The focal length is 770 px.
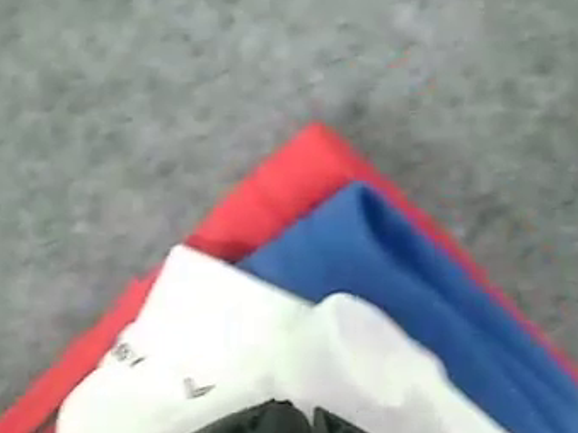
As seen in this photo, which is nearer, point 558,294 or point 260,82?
point 260,82

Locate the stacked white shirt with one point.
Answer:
[364,369]

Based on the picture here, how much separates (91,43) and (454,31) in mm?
84

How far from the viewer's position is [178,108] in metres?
0.176

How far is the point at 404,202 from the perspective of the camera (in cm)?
18.6

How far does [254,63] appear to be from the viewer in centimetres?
17.9

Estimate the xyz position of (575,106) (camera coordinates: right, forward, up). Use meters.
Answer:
(0.075, 0.199, 0.029)

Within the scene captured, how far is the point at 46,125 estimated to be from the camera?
0.170 m

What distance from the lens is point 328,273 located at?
0.495ft

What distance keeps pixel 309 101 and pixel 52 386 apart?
0.282 feet

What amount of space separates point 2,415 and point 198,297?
2.38 inches

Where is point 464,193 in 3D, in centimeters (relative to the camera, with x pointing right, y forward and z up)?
(4.5, 19.4, 0.6)

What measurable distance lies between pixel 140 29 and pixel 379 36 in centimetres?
5.5

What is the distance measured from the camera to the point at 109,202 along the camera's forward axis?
0.175 metres

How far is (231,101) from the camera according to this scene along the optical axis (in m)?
0.178

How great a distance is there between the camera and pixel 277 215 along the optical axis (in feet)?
0.542

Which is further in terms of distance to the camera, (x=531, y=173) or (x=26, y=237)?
(x=531, y=173)
